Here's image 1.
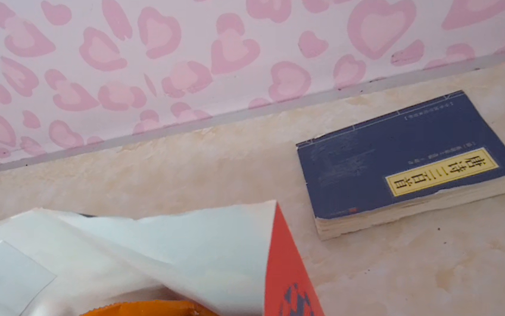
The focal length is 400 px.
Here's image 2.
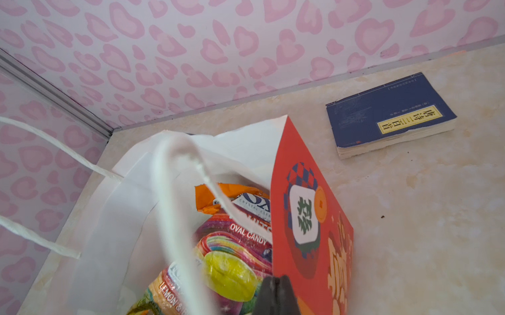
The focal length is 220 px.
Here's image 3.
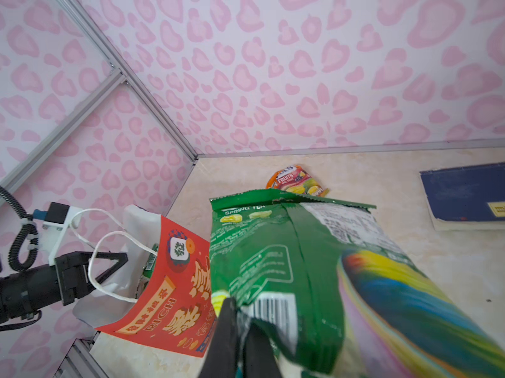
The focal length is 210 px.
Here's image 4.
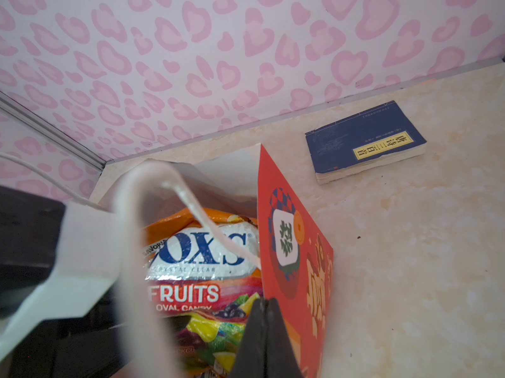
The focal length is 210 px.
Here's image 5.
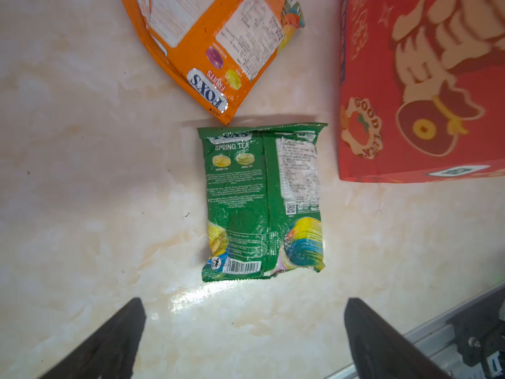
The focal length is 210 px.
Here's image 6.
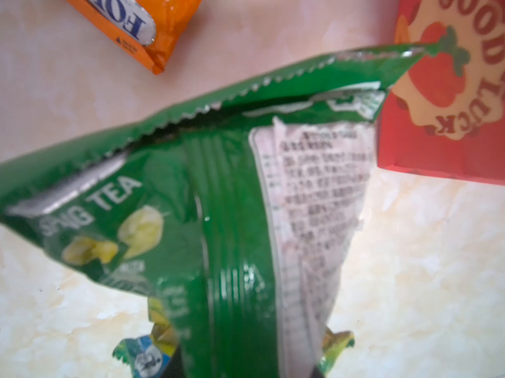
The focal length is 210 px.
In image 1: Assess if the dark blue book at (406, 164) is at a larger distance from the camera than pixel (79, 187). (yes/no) no
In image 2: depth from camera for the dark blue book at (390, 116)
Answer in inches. About 14.8 inches from the camera.
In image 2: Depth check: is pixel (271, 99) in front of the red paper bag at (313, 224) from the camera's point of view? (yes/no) no
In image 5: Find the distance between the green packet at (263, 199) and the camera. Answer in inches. 7.9 inches, roughly.
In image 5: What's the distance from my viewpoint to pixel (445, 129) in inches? Its depth is about 5.6 inches.
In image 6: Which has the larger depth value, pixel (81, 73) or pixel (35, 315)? Pixel (35, 315) lies farther out.
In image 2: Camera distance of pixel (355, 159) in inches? 15.1 inches from the camera.
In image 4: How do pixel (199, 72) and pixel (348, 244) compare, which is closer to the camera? Pixel (348, 244), by the look of it.
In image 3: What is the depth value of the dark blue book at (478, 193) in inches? I'd estimate 16.5 inches.
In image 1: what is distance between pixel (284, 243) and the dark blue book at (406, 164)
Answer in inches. roughly 13.6 inches
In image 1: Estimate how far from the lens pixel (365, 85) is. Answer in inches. It's about 22.4 inches away.
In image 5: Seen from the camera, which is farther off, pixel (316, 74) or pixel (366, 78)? Pixel (316, 74) sits farther back.
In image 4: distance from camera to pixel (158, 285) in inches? Maybe 5.7 inches.
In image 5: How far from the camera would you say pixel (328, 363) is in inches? Close to 10.6 inches.
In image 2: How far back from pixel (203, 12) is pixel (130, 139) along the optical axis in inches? The gap is 11.5 inches.
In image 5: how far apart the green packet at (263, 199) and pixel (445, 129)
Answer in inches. ~5.4 inches
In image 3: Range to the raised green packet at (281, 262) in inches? Roughly 3.7 inches from the viewpoint.
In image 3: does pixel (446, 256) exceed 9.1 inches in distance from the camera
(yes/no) yes
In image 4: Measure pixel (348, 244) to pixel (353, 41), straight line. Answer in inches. Looks like 14.5 inches.
